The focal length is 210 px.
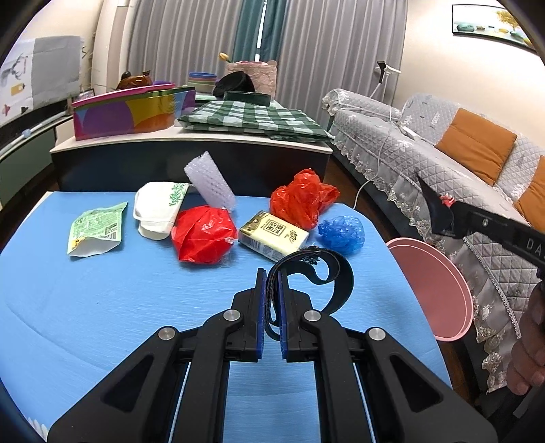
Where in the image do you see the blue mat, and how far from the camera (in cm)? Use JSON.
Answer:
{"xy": [102, 300], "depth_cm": 15.9}

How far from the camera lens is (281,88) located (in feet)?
5.858

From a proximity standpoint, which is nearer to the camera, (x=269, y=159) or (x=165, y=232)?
(x=165, y=232)

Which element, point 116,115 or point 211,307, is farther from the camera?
point 116,115

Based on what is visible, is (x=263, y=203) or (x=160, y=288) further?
(x=263, y=203)

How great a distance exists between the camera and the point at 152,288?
0.191 m

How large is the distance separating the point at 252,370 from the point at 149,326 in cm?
10.4

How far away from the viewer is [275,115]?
0.446 m

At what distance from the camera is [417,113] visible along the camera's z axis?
1.288 metres

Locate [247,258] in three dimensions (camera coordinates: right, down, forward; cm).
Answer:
(-3.1, 4.4, 25.0)

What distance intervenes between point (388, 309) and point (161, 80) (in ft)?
7.830

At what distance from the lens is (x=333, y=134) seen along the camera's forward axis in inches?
59.12

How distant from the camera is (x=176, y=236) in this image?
22.7 cm

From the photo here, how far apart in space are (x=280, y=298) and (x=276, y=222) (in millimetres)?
180

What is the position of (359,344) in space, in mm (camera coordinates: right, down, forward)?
(33, 47, 66)

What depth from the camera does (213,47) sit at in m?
1.422

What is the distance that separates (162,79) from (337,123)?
68.85 inches

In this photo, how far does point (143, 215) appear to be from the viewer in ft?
0.795
